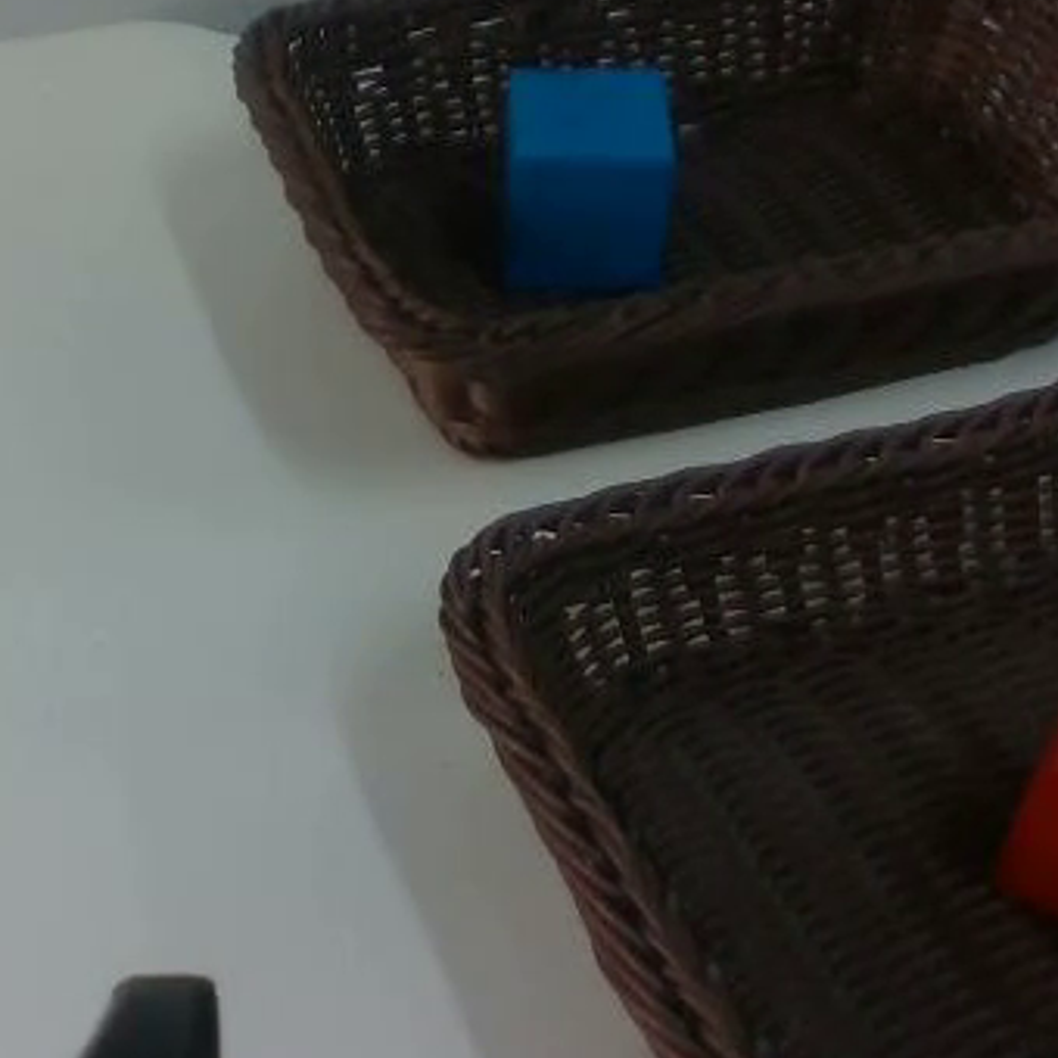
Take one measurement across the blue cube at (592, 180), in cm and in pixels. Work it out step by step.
Actual size ≈ 5.2 cm
Edges: (502, 180), (673, 180)
Size in the image = 673 − 502 = 171 px
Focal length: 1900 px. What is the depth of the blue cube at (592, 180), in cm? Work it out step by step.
Distance from the camera = focal length × actual size ÷ size in the image = 1900 × 5.2 ÷ 171 = 57.8 cm
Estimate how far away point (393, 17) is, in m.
0.644
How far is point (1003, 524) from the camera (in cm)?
52.2
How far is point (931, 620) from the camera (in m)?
0.528
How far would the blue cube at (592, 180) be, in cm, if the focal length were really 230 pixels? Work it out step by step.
Distance from the camera = focal length × actual size ÷ size in the image = 230 × 5.2 ÷ 171 = 7.0 cm
